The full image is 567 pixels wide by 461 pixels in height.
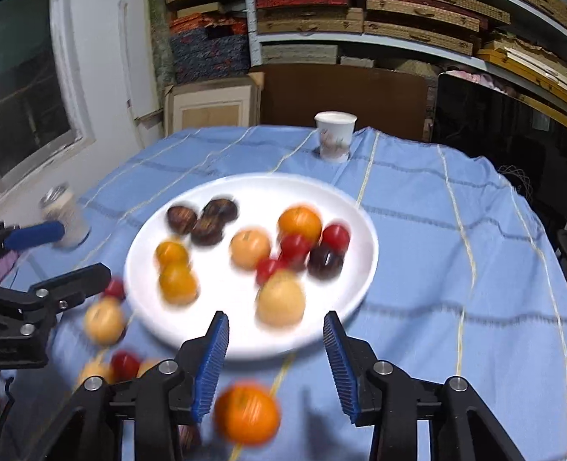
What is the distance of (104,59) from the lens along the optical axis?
0.934 m

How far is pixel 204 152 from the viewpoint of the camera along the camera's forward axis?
1.782ft

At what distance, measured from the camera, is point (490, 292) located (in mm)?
219

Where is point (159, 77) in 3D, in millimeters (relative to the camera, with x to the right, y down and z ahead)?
(-767, -984, 1322)

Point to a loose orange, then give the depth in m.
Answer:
(248, 413), 0.128 m

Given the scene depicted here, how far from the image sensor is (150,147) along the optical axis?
599 millimetres

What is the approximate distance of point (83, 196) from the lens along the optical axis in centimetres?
43.4

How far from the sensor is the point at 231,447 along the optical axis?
134 mm

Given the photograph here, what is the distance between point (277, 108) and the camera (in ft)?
4.130

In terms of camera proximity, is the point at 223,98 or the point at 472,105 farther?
the point at 223,98

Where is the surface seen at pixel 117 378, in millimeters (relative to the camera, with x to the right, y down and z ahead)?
(-132, 114, 152)

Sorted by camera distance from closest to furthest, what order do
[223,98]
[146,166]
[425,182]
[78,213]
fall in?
[78,213] < [425,182] < [146,166] < [223,98]

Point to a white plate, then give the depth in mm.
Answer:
[355, 216], 280 mm

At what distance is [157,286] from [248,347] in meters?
0.127

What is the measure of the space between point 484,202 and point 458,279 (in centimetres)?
23.0

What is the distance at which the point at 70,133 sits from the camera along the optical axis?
0.982 m

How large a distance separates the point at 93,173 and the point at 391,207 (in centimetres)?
144.9

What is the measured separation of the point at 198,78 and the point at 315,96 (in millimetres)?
768
